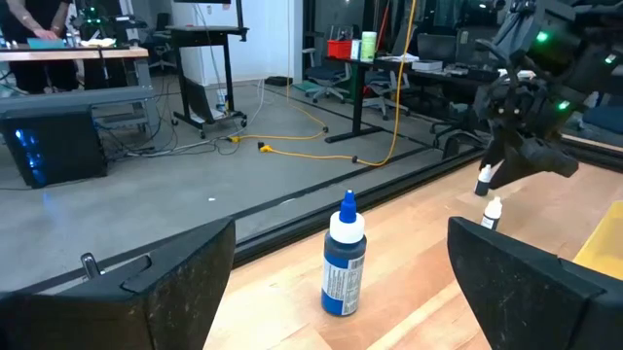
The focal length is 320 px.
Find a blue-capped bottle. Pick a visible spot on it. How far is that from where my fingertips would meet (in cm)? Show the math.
Where the fingertips would meet: at (343, 233), depth ~ 11.0 cm
Blue-capped bottle: at (345, 238), depth ~ 24.4 cm
Ahead = object depth - fingertip depth = 24.4 - 11.0 = 13.4 cm
Right of the fingertips ~ 1.4 cm
Down from the fingertips ~ 2.8 cm
Straight-line distance = sqrt(ahead**2 + right**2 + down**2) = sqrt(13.4**2 + 1.4**2 + 2.8**2) = 13.8 cm
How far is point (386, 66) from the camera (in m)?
2.309
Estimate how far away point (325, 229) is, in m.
0.393
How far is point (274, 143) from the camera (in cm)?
285.4
